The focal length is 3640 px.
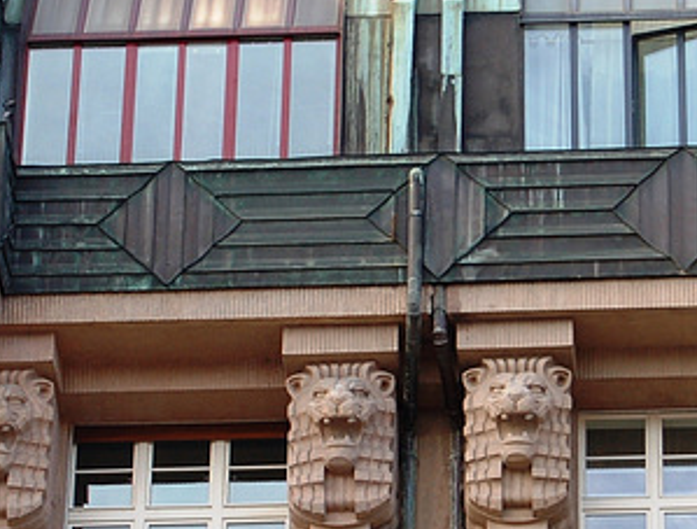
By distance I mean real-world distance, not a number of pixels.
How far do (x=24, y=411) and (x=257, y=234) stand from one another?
2387 millimetres

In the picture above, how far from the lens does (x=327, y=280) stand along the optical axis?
2968 centimetres

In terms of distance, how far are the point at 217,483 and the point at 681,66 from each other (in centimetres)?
540

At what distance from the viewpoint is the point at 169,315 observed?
97.3 ft

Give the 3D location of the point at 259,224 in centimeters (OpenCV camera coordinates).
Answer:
(-73, -33, 2992)

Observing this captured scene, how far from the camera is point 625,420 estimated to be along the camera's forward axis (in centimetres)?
3031

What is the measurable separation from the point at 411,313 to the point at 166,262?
6.91 ft

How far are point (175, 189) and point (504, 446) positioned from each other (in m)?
3.50

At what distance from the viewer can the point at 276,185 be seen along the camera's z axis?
30069 mm

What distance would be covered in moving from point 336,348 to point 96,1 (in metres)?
4.49

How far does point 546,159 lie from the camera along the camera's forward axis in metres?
30.0

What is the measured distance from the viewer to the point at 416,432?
98.3 feet

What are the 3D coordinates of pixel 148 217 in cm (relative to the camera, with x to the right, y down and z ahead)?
(-165, -38, 3005)

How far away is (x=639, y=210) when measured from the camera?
97.5 ft

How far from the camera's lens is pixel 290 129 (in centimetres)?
3116

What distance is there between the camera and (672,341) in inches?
1174

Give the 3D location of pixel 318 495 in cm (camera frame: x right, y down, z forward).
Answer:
(-24, 186, 2927)

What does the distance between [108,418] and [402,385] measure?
8.56ft
